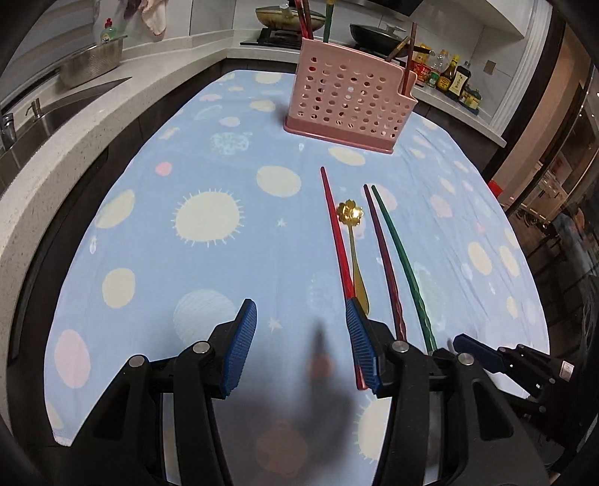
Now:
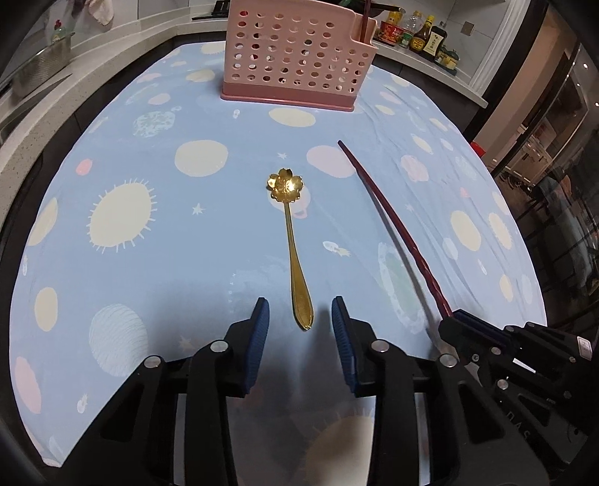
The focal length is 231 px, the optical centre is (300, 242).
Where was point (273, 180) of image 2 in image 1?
[343, 208]
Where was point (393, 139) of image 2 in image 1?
[424, 180]
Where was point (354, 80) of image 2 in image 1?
[395, 128]
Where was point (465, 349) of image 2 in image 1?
moved
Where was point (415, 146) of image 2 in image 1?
[441, 187]
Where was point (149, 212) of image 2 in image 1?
[237, 218]
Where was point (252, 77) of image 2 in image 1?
[314, 116]
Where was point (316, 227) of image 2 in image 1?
[371, 246]
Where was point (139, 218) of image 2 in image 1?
[228, 223]
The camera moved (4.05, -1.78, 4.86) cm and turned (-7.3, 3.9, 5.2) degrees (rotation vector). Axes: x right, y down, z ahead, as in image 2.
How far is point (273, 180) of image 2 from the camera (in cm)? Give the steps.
In image 1: (343, 208)
Lens distortion: small
Without the rotation = (343, 208) rotated by (7.3, -3.9, -5.2) degrees = (323, 175)
Disparity in x = 323 - 273 = 50 px
Pixels from centre = 323 - 300 = 23 px
Depth = (focal length * move right - pixels from centre * move ahead) / disparity = (231 * 4.05 - 23 * 4.86) / 50 = (935.55 - 111.78) / 50 = 823.77 / 50 = 16.5 cm
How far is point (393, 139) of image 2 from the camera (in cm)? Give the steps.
In image 1: (424, 180)
Lens distortion: too large to triangulate
Depth by eye: about 26.3 cm
